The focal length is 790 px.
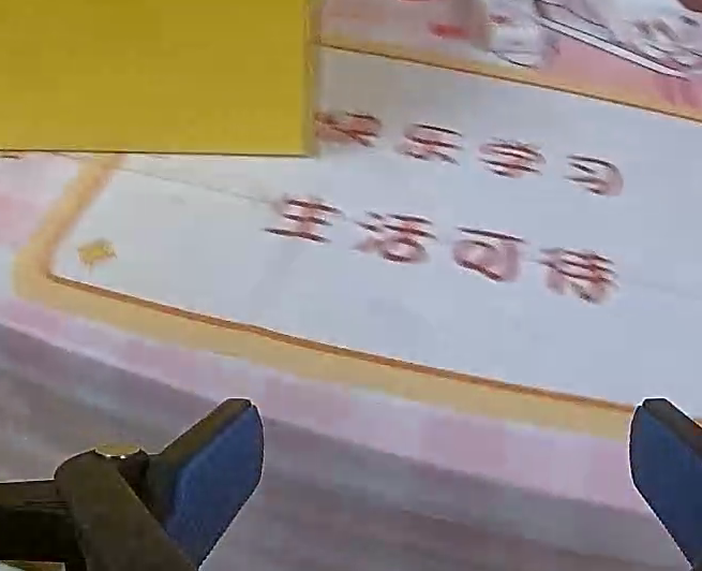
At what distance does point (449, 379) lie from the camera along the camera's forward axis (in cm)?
26.5

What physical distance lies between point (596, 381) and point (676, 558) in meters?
0.068

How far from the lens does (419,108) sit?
36.9cm

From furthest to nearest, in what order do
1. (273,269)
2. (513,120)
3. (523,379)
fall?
(513,120) → (273,269) → (523,379)

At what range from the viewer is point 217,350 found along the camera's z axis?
270mm

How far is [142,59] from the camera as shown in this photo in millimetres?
301

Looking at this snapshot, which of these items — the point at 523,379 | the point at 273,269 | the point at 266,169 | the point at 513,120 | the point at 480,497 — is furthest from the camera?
the point at 513,120

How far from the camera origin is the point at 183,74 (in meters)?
0.307

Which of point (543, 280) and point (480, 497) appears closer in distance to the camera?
point (480, 497)

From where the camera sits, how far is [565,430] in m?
0.251

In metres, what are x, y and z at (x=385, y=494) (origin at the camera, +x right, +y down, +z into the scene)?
(0.010, 0.068, 0.256)

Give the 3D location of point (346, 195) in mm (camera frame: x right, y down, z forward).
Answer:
(-2, -36, 324)

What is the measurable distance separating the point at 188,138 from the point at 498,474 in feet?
0.617

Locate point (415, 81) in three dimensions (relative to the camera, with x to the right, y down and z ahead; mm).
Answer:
(31, -100, 384)

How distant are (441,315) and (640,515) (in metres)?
0.099

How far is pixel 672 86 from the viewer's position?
1.303ft

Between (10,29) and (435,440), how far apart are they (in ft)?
0.738

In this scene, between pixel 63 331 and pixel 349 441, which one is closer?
pixel 349 441

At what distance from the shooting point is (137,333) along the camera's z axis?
0.896ft

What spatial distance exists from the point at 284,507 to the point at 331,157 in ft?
0.487

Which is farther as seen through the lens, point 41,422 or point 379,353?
point 41,422

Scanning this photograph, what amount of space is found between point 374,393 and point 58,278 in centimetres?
12.6

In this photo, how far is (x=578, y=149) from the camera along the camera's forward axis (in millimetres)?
353
